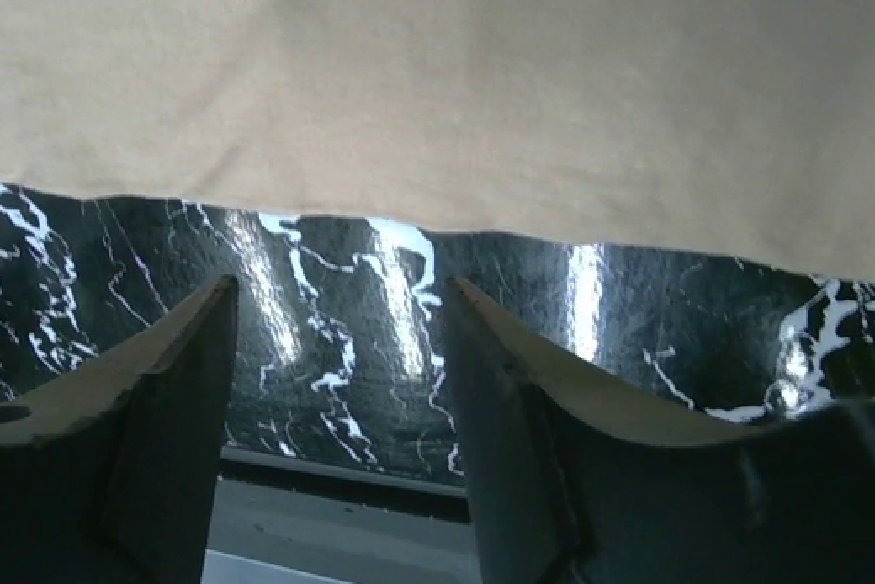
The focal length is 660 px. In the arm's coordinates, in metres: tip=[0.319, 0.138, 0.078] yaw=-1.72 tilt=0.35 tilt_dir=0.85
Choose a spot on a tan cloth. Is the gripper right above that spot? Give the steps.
Tan cloth: pixel (561, 15)
Where the gripper would land: (406, 127)
Error right in the image ≈ 0.038 m
Error up in the image ≈ 0.041 m
Image right, in the arm's axes = (cos(yaw), sin(yaw)) = (cos(-1.72), sin(-1.72)) = (-0.149, -0.989)
Image up, in the arm's axes = (-sin(yaw), cos(yaw)) = (0.989, -0.149)
Move = error right · image right + error up · image up = 0.038 · (-0.149, -0.989) + 0.041 · (0.989, -0.149) = (0.035, -0.044) m
Goal = tip + move = (0.319, 0.138) + (0.035, -0.044) = (0.354, 0.094) m
Distance to move = √(0.035² + (-0.044)²) = 0.056 m
Lined up (within 0.02 m)? 0.056 ≥ 0.02, so no
